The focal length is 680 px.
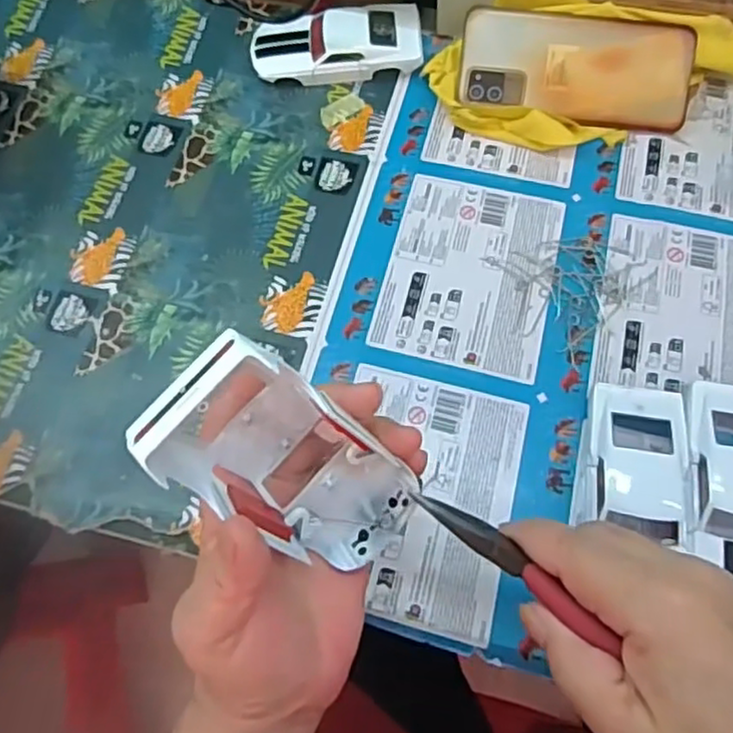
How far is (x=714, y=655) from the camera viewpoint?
0.240 m

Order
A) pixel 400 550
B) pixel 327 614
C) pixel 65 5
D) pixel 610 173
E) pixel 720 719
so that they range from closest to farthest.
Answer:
1. pixel 720 719
2. pixel 327 614
3. pixel 400 550
4. pixel 610 173
5. pixel 65 5

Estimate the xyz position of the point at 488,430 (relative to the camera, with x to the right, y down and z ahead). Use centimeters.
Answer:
(7.4, 3.5, 41.8)

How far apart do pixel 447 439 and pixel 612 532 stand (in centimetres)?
14.7

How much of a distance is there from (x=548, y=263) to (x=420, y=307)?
90 millimetres

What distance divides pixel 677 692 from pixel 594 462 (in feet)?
0.523

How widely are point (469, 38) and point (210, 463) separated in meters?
0.353

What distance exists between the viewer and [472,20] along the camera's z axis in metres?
0.447

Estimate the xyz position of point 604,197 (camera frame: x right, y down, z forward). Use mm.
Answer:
(166, -119, 452)

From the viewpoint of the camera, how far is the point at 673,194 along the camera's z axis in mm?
447

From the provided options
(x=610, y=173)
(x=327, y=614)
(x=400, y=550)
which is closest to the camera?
(x=327, y=614)

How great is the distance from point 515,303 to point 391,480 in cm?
17.2

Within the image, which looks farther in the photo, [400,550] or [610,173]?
[610,173]

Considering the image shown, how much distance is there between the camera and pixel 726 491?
1.258 feet

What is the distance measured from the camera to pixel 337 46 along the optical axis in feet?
1.545

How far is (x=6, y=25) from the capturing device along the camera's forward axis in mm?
528

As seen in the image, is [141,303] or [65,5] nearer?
[141,303]

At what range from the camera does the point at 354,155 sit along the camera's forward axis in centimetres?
47.7

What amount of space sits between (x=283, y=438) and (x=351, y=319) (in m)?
0.169

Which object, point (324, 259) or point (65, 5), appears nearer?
point (324, 259)

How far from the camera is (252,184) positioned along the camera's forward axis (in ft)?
1.564

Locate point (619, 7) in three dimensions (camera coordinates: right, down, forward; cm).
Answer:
(18.0, -25.5, 43.7)

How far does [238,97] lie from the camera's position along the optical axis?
500 mm
